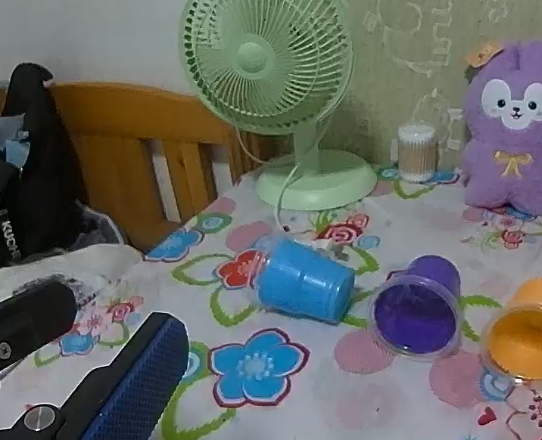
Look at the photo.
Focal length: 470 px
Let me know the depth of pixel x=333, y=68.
493 mm
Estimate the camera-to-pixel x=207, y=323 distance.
446 mm
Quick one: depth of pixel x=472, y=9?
538 mm
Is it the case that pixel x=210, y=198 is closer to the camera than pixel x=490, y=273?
nope
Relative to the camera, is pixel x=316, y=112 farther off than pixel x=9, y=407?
yep
